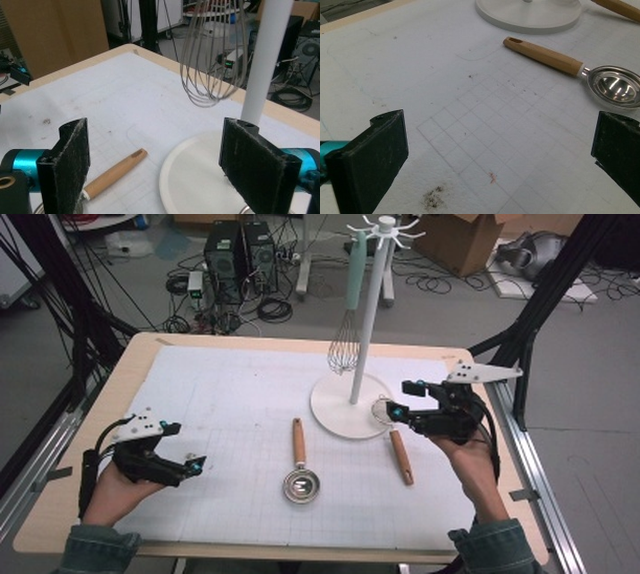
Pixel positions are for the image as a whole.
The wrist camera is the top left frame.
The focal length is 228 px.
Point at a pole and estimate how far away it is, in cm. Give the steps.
Pixel: (266, 58)
Opposite edges: (254, 56), (275, 63)
Size in pixels = √((275 − 254)² + (63 − 56)²) = 22 px
True size ≈ 1.8 cm
Depth = focal length × true size / size in pixels = 228 × 1.8 / 22 = 18.7 cm
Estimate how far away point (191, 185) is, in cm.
31.8
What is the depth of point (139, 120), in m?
0.462
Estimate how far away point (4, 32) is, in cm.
227.7
